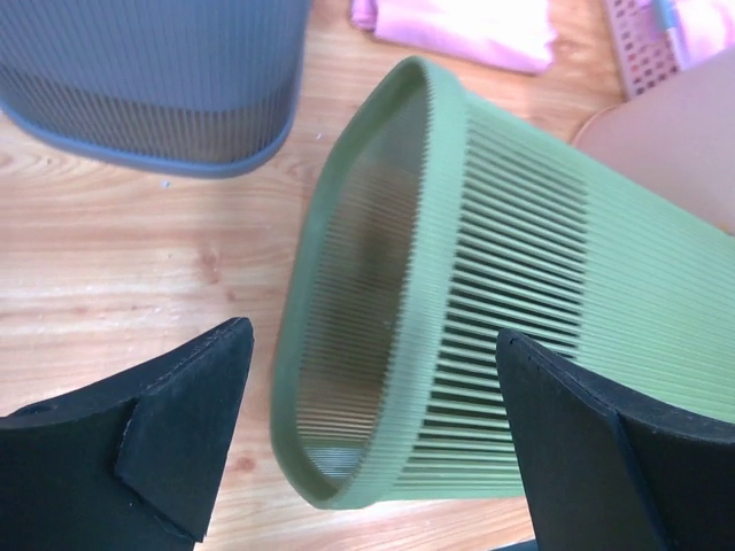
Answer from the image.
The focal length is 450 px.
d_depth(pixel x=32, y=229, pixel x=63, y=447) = 28.6cm
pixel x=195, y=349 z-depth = 11.3cm
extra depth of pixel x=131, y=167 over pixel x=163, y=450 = 28.2cm
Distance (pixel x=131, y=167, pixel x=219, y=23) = 18.8cm
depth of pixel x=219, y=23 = 23.4cm
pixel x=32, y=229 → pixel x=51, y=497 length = 37.0cm
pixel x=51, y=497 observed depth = 6.1cm
